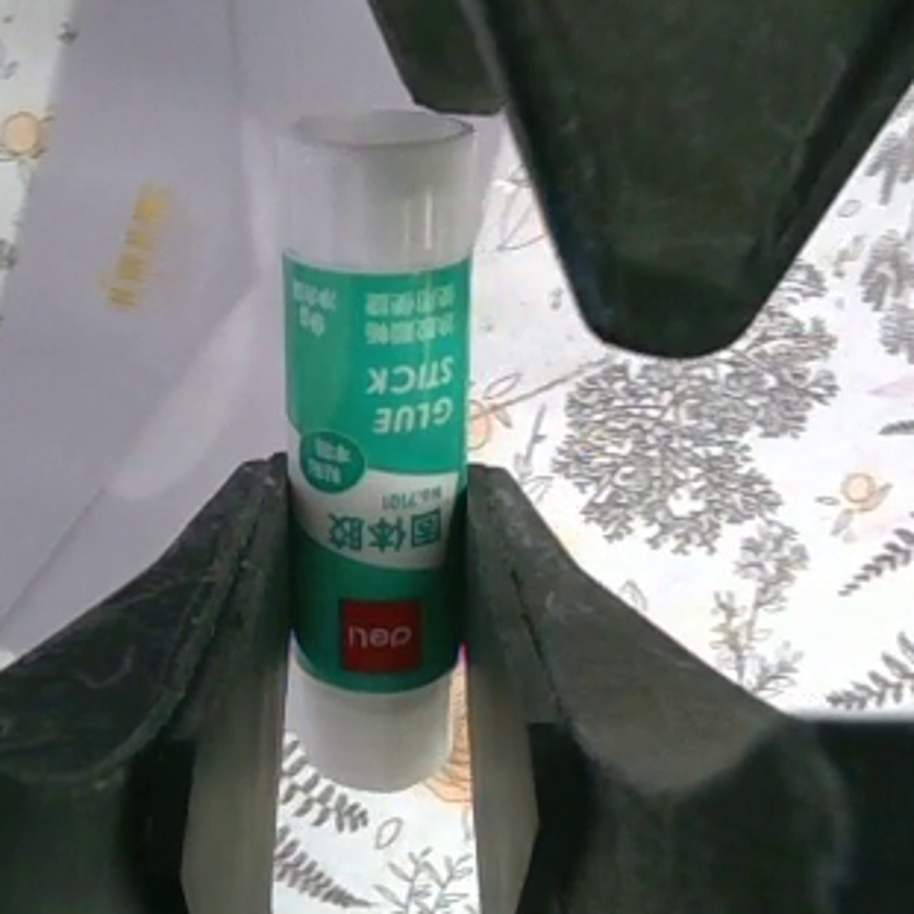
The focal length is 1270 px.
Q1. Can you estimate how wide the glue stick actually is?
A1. 0.7 in

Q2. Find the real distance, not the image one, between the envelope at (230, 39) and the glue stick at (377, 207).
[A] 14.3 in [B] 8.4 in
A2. [B]

